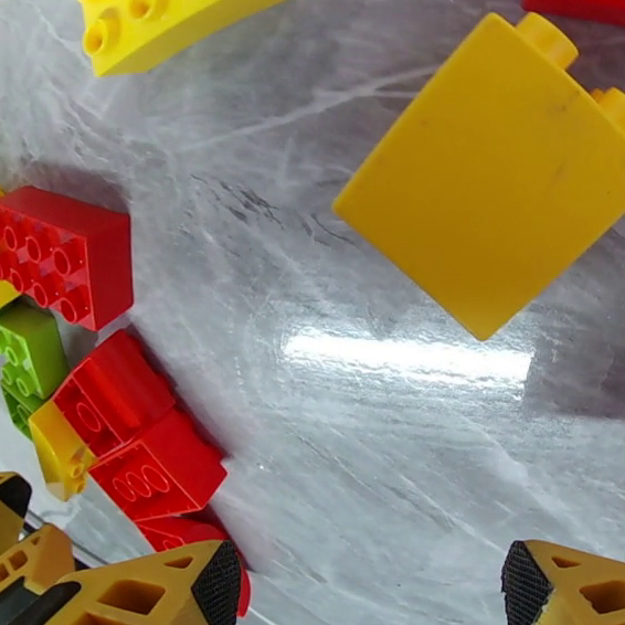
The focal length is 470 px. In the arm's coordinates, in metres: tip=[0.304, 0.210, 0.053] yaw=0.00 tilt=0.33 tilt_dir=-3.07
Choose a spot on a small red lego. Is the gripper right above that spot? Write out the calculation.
Small red lego: at (112, 398)
Spot straight below the gripper: (428, 440)
Error right in the image ≈ -0.099 m
Error up in the image ≈ 0.003 m
Image right, in the arm's axes = (cos(yaw), sin(yaw)) = (cos(0.00), sin(0.00)) = (1.000, 0.000)
Image up, in the arm's axes = (-sin(yaw), cos(yaw)) = (0.000, 1.000)
Move = error right × image right + error up × image up = -0.099 × (1.000, 0.000) + 0.003 × (0.000, 1.000) = (-0.099, 0.003) m
New position = tip + move = (0.304, 0.210) + (-0.099, 0.003) = (0.205, 0.213) m
Length of the move = √((-0.099)² + 0.003²) = 0.099 m
Lined up (within 0.02 m)? 0.099 ≥ 0.02, so no
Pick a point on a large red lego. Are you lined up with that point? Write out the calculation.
Large red lego: at (62, 249)
Spot straight below the gripper: (428, 440)
Error right in the image ≈ -0.097 m
Error up in the image ≈ 0.056 m
Image right, in the arm's axes = (cos(yaw), sin(yaw)) = (cos(0.00), sin(0.00)) = (1.000, 0.000)
Image up, in the arm's axes = (-sin(yaw), cos(yaw)) = (0.000, 1.000)
Move = error right × image right + error up × image up = -0.097 × (1.000, 0.000) + 0.056 × (0.000, 1.000) = (-0.097, 0.056) m
New position = tip + move = (0.304, 0.210) + (-0.097, 0.056) = (0.207, 0.266) m
Length of the move = √((-0.097)² + 0.056²) = 0.112 m
Lined up (within 0.02 m)? 0.112 ≥ 0.02, so no
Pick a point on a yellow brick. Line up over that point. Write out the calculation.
Yellow brick: at (507, 167)
Spot straight below the gripper: (428, 440)
Error right in the image ≈ 0.015 m
Error up in the image ≈ 0.077 m
Image right, in the arm's axes = (cos(yaw), sin(yaw)) = (cos(0.00), sin(0.00)) = (1.000, 0.000)
Image up, in the arm's axes = (-sin(yaw), cos(yaw)) = (0.000, 1.000)
Move = error right × image right + error up × image up = 0.015 × (1.000, 0.000) + 0.077 × (0.000, 1.000) = (0.015, 0.077) m
New position = tip + move = (0.304, 0.210) + (0.015, 0.077) = (0.319, 0.287) m
Length of the move = √(0.015² + 0.077²) = 0.078 m
Lined up before the move (within 0.02 m)? 0.078 ≥ 0.02, so no
